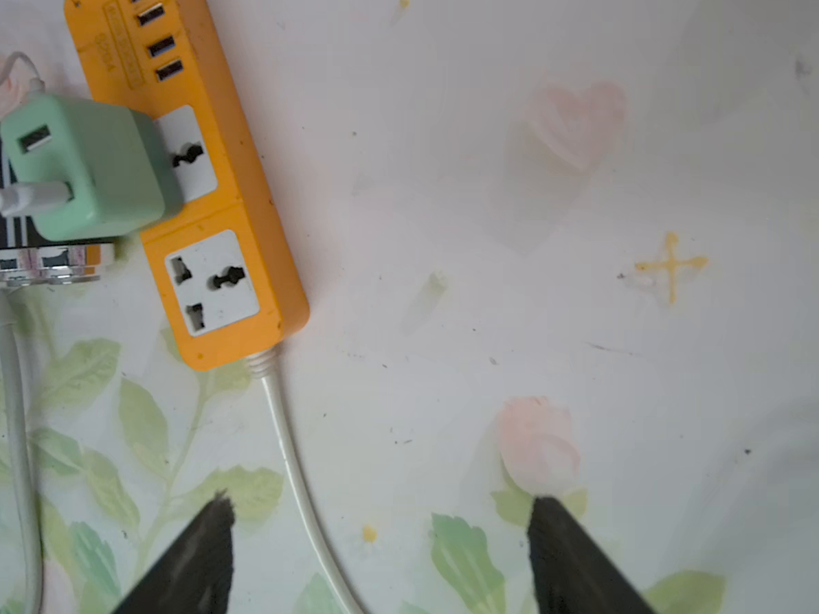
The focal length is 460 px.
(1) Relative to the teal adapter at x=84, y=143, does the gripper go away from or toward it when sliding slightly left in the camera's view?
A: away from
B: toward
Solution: B
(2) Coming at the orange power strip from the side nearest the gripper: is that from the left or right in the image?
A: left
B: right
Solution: B
